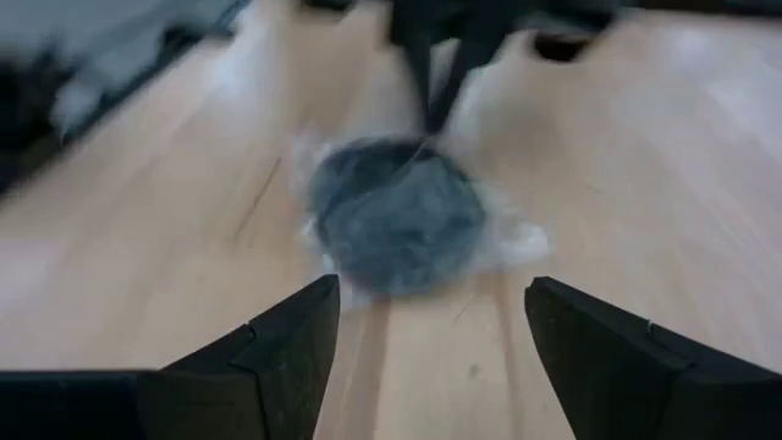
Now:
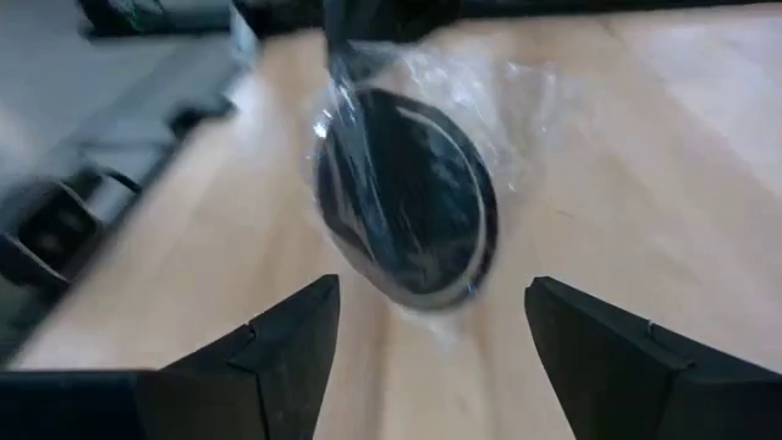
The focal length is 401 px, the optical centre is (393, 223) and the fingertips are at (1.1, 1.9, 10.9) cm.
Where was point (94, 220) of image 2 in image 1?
[52, 123]
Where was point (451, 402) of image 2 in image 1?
[460, 371]
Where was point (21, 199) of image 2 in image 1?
out of view
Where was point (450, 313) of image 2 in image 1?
[461, 279]
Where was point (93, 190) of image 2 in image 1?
[61, 85]
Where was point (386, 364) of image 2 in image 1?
[385, 327]
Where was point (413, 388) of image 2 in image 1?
[416, 354]
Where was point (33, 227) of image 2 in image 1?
out of view
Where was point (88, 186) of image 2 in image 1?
[57, 80]
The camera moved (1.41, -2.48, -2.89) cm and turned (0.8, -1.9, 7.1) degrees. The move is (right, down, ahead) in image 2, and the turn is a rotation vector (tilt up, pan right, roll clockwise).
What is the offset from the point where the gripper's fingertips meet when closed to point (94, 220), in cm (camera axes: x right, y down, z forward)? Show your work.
Same point in image 1: (52, 123)
Lens distortion: small
With the camera's turn undone = (52, 123) rotated by (-0.8, 1.9, -7.1) degrees = (66, 172)
Shift in y = 172 − 220 = -48 px
Pixels from centre = 172 − 223 = -51 px
Depth = (focal length × move down − pixels from centre × move ahead) ÷ shift = (401 × (-2.48) − (-51) × (-2.89)) ÷ (-48) = (-994.48 − 147.39) ÷ (-48) = -1141.87 ÷ (-48) = 23.8 cm
Right of the camera ≈ -18.0 cm
Down from the camera ≈ -0.2 cm
Offset = (right, down, depth) − fingertips = (-18.0, -0.2, 23.8) − (1.1, 1.9, 10.9) = (-19.1, -2.1, 12.9) cm
If I closed now, would that point be between the fingertips? no
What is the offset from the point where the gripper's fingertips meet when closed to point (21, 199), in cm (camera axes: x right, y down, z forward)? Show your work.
Same point in image 1: out of view, so can't triangulate
Depth ≈ 20.3 cm
Right of the camera ≈ -19.1 cm
Down from the camera ≈ -1.2 cm
Offset = (right, down, depth) − fingertips = (-19.1, -1.2, 20.3) − (1.1, 1.9, 10.9) = (-20.2, -3.1, 9.4) cm
If I closed now, would that point be between the fingertips? no
